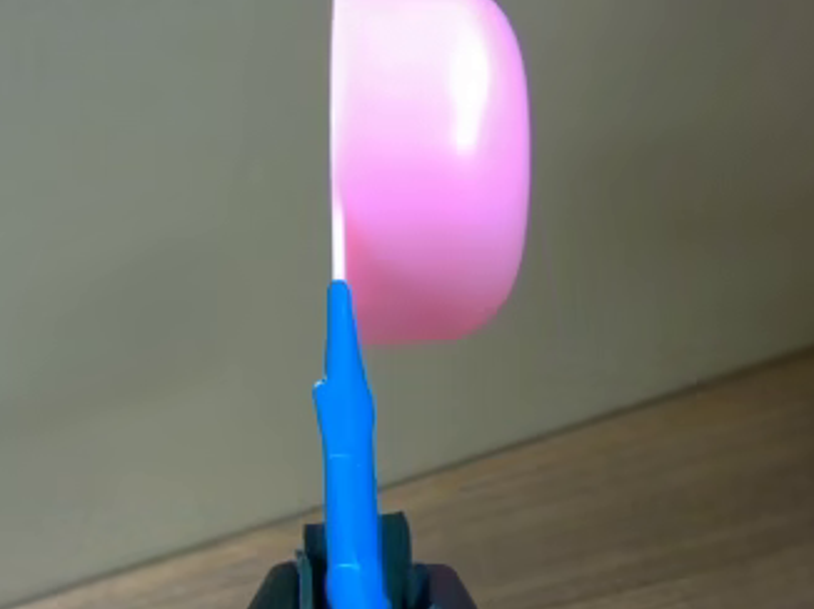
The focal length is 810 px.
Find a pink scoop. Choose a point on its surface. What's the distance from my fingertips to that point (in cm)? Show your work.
Where the fingertips would meet: at (367, 605), depth ~ 9.5 cm
Pink scoop: at (430, 81), depth ~ 13.6 cm
Ahead = object depth - fingertip depth = 13.6 - 9.5 = 4.1 cm
Right of the fingertips ~ 1.1 cm
Down from the fingertips ~ -7.3 cm
Total distance = sqrt(ahead**2 + right**2 + down**2) = sqrt(4.1**2 + 1.1**2 + (-7.3)**2) = 8.4 cm
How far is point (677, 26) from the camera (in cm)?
42.2
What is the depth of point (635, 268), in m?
0.527
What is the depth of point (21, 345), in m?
0.446
